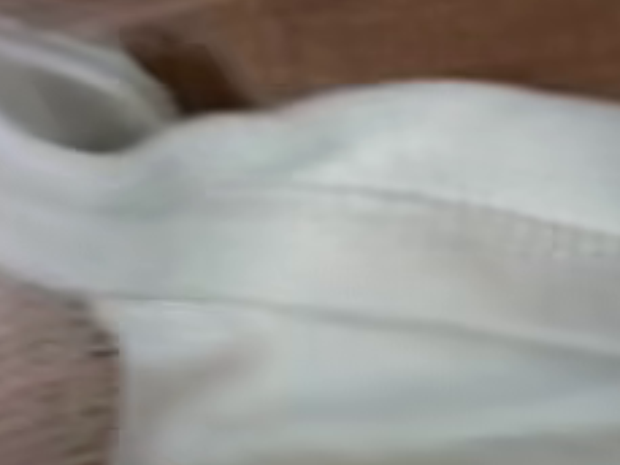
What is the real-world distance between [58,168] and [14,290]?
2.1 centimetres

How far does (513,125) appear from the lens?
0.101 metres

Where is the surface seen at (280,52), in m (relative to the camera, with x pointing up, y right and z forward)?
(0.022, -0.003, 0.110)

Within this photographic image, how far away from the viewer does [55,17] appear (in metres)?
0.113

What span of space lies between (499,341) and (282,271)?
0.089 ft

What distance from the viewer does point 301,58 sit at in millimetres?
110

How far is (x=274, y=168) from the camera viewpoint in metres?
0.103

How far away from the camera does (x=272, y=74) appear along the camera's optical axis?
0.111 m

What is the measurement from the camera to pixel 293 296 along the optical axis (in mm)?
106

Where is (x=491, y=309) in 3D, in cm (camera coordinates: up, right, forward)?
(-0.9, 2.2, 10.4)

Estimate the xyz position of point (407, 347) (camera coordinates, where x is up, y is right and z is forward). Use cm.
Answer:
(-1.4, 1.2, 10.6)

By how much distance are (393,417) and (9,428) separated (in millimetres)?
49

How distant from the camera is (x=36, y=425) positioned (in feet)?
0.390

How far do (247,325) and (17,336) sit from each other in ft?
0.100

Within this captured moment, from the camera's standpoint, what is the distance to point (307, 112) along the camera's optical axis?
0.103 metres

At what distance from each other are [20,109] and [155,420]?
0.131 ft

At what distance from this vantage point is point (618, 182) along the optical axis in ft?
0.331

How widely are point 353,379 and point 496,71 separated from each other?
0.042 metres
